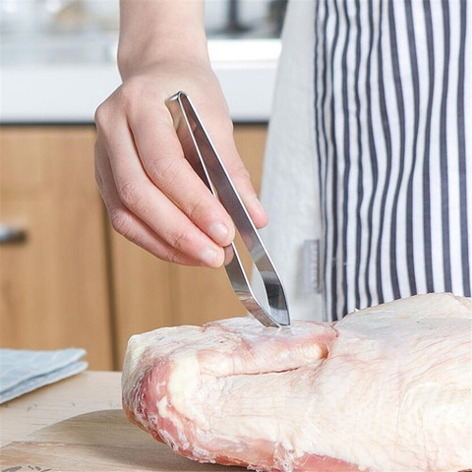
Input: The stainless steel tweezers: how long?
Output: 13.2 cm
Input: From the camera, how far is the stainless steel tweezers?
Output: 75.1 cm
